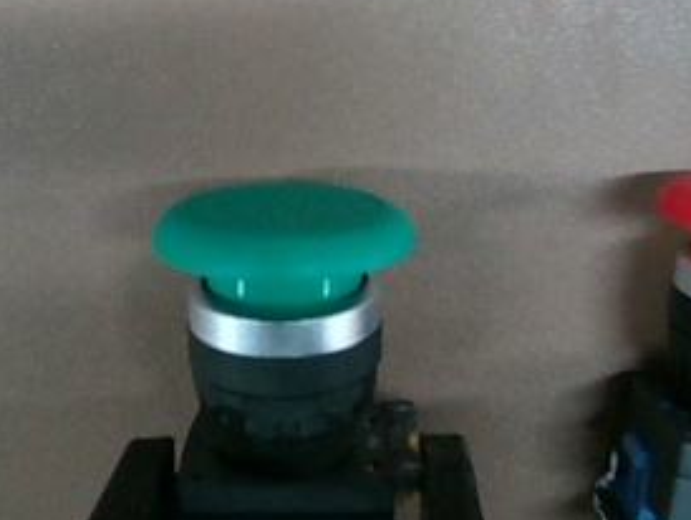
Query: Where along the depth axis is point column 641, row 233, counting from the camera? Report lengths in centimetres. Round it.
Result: The depth is 17 cm.
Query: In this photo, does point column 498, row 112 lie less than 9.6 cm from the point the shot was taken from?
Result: No
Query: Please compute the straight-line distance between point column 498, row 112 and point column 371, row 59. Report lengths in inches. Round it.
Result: Roughly 1 in in a straight line.
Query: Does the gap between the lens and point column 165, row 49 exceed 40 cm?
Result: No
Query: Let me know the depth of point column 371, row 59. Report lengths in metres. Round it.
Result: Roughly 0.17 m.
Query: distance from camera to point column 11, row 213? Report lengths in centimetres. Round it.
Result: The camera is 17 cm from point column 11, row 213.
